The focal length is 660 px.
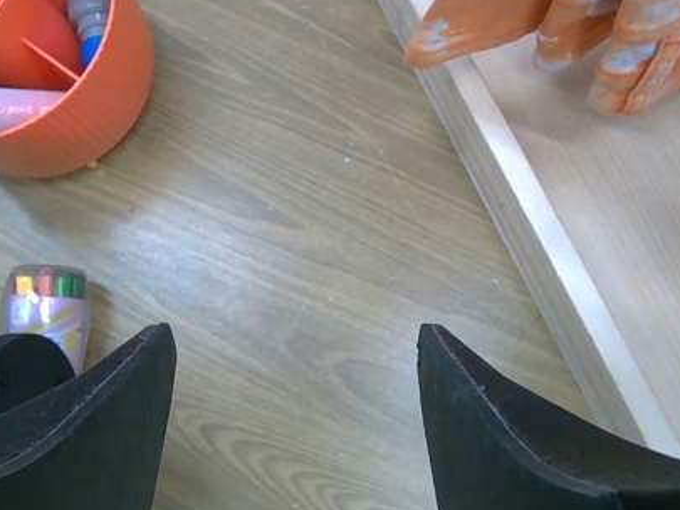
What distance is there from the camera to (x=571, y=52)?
365mm

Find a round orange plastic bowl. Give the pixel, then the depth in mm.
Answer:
(68,136), 355 mm

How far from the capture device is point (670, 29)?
0.306 m

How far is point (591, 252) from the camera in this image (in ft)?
1.351

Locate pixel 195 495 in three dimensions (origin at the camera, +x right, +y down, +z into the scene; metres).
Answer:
(-0.084, 0.141, 0.381)

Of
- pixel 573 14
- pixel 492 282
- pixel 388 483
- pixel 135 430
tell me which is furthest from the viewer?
pixel 492 282

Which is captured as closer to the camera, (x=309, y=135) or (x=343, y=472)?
(x=343, y=472)

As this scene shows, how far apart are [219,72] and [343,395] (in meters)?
0.226

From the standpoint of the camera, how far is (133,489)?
116mm

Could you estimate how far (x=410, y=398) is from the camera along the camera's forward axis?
1.297 ft

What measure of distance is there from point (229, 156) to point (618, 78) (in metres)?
0.233

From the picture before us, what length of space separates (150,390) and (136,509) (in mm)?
22

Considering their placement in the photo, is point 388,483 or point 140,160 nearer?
point 388,483

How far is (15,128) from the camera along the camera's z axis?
32.5 centimetres

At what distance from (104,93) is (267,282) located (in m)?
0.145

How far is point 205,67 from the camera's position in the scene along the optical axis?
1.437 ft

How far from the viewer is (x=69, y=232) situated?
1.354 ft

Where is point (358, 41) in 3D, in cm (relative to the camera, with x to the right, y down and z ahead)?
(1.2, -14.4, 44.4)
